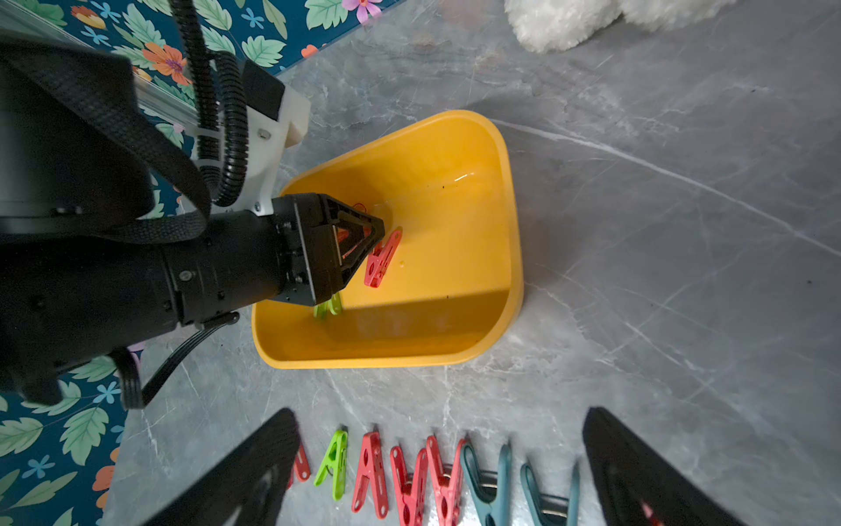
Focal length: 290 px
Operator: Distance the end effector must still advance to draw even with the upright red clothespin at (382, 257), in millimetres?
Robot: around 162 mm
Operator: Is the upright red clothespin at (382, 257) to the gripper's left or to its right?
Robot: left
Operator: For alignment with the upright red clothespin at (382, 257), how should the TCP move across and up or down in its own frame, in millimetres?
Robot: 44 mm left, 25 mm down
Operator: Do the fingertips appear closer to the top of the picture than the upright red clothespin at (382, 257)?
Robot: no
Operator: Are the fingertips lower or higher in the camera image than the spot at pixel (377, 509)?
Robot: higher
